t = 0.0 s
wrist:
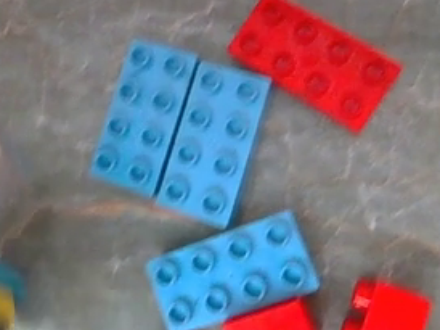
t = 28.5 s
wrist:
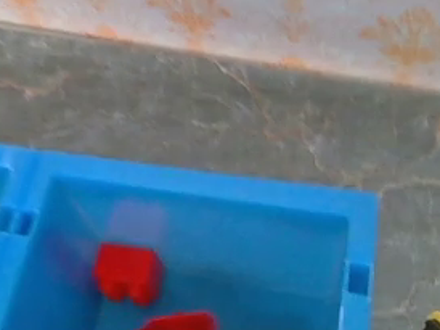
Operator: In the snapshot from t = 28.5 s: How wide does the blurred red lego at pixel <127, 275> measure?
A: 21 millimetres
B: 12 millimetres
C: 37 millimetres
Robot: C
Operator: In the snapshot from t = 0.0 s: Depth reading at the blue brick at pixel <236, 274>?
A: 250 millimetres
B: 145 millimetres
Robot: A
